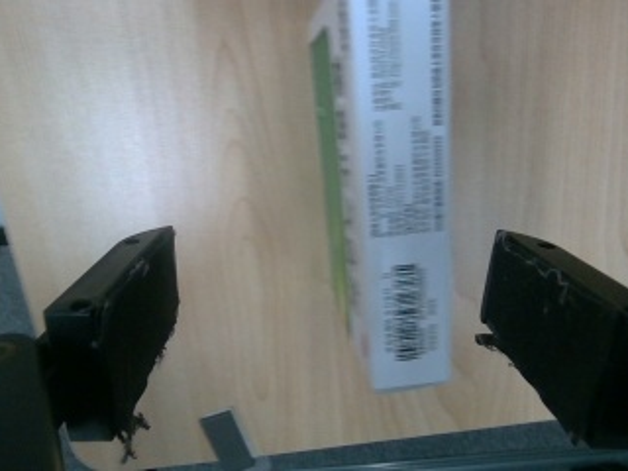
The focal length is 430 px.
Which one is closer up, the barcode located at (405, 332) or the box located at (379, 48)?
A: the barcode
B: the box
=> B
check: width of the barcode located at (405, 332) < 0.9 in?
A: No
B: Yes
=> B
